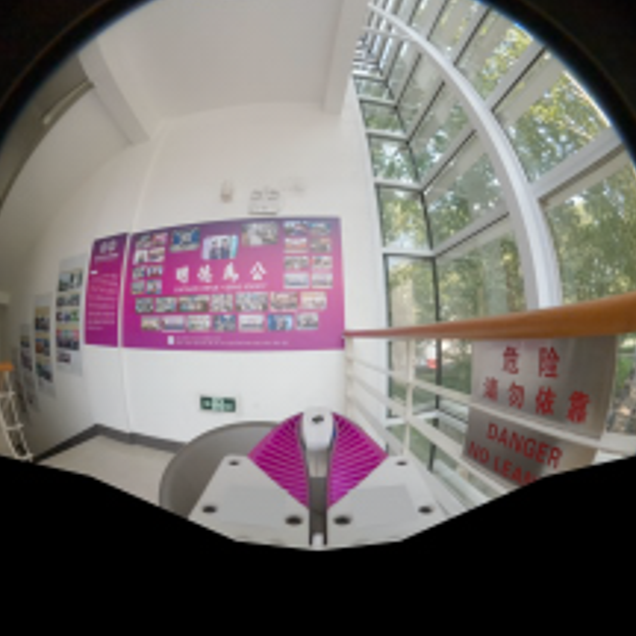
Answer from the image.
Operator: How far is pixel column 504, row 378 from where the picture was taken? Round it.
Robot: 40 centimeters
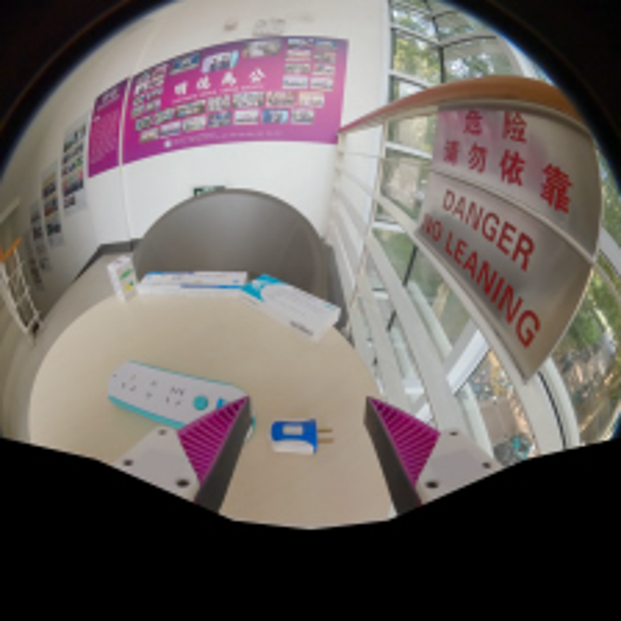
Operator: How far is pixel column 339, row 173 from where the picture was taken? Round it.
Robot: 171 centimeters
